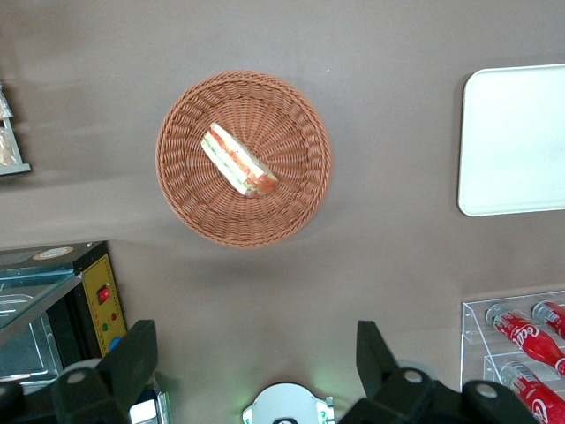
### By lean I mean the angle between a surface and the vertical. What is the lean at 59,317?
75°

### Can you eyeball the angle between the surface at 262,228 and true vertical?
40°

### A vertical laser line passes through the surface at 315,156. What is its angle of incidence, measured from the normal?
54°

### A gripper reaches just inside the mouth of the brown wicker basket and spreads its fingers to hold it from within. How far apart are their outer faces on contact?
27 cm

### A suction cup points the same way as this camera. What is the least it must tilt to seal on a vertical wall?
76°

